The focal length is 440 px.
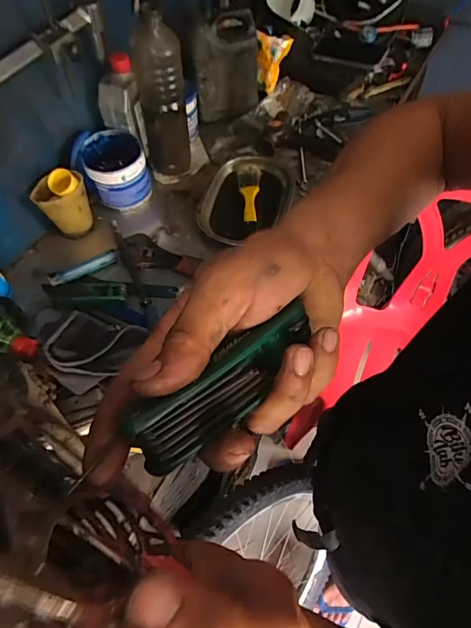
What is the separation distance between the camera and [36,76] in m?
0.673

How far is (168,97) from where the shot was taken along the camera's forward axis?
0.749 m

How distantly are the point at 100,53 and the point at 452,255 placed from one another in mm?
810

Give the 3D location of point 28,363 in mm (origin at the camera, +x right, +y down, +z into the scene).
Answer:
(-285, 71, 631)

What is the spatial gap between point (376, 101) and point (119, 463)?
99.9 cm

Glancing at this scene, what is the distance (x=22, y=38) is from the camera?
0.626 meters

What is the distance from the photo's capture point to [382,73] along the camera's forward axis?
3.256 feet

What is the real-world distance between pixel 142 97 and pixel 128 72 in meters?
0.063

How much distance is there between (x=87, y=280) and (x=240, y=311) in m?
0.583

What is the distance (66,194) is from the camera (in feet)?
2.396

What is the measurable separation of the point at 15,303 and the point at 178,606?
2.238ft

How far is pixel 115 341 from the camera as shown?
2.033ft

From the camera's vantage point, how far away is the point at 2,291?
712 mm

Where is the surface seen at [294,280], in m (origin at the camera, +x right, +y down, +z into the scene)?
(0.030, -0.016, 0.215)

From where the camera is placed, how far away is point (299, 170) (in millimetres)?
877

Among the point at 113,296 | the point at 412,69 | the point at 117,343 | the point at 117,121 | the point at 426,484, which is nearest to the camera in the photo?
the point at 426,484

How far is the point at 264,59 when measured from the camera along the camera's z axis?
919 millimetres

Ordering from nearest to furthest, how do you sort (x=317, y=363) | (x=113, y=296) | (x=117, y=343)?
(x=317, y=363)
(x=117, y=343)
(x=113, y=296)

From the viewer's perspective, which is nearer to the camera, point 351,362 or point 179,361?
point 179,361

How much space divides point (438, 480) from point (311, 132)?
2.491ft

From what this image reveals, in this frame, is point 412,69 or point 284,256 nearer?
point 284,256

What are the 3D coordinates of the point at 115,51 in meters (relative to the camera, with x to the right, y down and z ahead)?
(-0.189, -0.417, 0.744)

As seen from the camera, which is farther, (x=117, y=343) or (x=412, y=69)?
(x=412, y=69)
